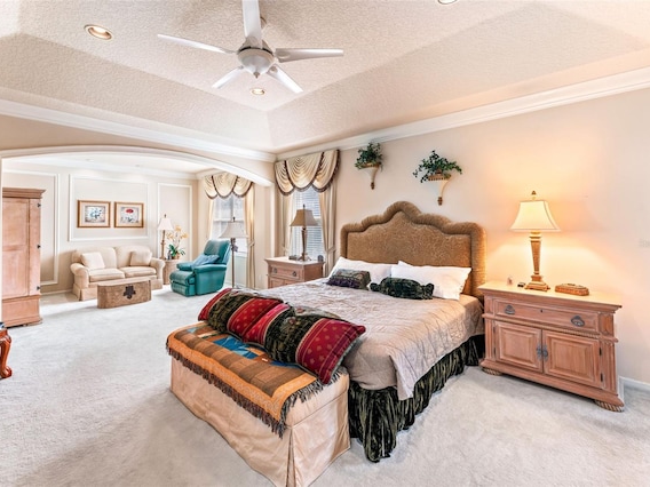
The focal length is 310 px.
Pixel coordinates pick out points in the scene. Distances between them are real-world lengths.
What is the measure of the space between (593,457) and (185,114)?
5.19 m

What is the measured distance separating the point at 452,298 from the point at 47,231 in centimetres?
804

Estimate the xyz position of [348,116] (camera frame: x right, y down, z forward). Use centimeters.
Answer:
(31, -171, 412)

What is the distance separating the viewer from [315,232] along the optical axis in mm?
5540

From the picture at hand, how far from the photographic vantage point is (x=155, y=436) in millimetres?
2120

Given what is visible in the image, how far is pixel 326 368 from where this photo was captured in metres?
1.87

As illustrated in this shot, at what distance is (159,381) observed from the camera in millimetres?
2881

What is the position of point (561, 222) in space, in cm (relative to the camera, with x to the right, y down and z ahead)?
(245, -22, 327)

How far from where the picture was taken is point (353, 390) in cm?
209

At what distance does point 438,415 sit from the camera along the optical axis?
2.46 meters

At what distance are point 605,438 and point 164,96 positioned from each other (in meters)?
5.23

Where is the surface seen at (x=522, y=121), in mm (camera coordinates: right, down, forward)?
(2182, -1351, 3473)

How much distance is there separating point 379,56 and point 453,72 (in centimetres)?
76

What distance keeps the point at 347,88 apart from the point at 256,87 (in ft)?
3.55

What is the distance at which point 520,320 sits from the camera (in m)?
2.98

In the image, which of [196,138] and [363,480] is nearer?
[363,480]

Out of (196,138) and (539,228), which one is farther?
(196,138)

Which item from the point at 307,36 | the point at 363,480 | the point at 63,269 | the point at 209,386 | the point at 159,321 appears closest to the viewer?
the point at 363,480

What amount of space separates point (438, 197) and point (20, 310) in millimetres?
6184

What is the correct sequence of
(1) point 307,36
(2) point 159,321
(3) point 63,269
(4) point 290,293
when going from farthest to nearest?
(3) point 63,269
(2) point 159,321
(4) point 290,293
(1) point 307,36

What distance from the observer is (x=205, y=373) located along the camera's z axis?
7.16 feet

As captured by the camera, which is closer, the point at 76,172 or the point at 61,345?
the point at 61,345

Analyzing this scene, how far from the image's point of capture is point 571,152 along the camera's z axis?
3.20 m
